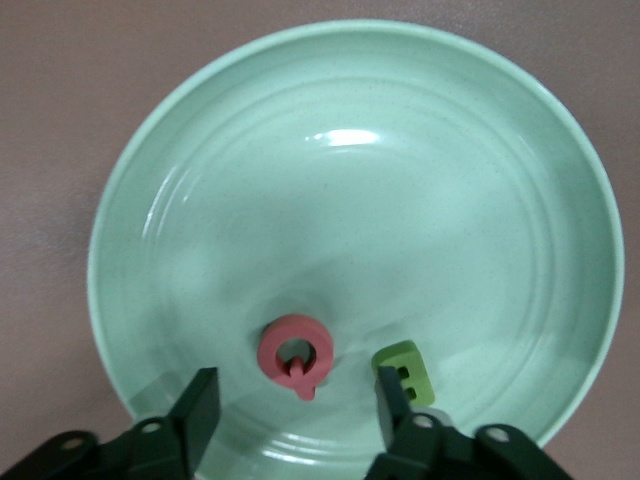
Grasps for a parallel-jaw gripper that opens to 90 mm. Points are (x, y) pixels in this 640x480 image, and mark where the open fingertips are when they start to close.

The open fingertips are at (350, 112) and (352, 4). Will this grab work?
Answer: Yes

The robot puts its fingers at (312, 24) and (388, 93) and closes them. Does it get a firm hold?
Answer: No

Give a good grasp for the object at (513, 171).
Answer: [[341, 114], [360, 2]]

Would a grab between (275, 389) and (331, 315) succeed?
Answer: Yes

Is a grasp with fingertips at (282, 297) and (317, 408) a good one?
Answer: Yes

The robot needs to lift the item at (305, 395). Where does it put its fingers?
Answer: [[235, 342], [355, 357]]

